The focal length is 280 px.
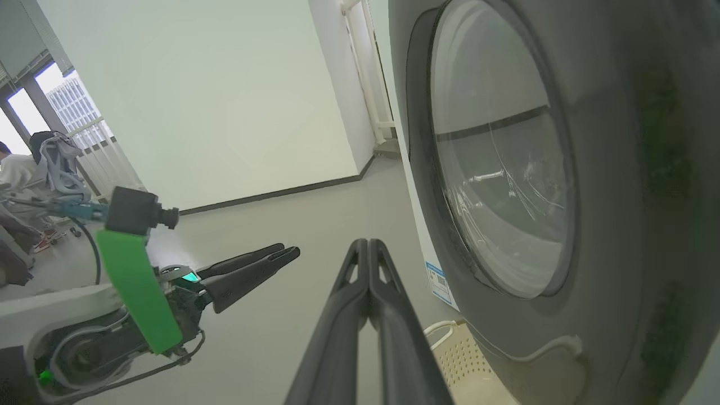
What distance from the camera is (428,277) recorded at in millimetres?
772

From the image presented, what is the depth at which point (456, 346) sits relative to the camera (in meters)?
0.50

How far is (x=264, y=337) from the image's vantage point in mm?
712

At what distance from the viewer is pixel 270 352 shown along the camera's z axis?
0.67m

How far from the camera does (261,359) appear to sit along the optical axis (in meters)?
0.66

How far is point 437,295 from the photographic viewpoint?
69.1 centimetres

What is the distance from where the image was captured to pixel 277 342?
0.69 m

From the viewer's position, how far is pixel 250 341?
0.71 meters

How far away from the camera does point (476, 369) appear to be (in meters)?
0.51
